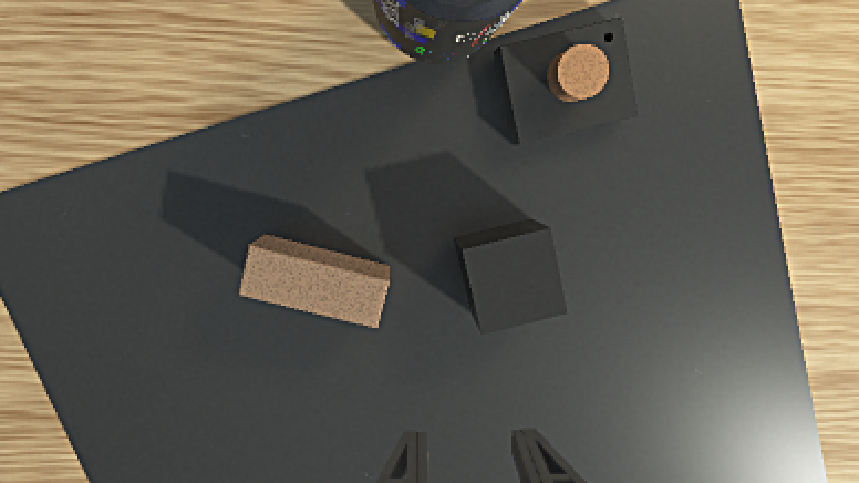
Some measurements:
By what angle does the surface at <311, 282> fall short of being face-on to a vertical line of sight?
0 degrees

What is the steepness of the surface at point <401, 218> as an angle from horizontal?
0 degrees

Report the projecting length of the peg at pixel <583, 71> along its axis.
0.8 inches

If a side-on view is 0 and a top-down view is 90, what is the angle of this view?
81 degrees

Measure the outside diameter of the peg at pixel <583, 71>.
1.0 inches

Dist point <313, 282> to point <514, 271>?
3.9 inches

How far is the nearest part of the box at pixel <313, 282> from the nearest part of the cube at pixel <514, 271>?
1.5 inches

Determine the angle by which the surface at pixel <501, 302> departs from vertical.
90 degrees

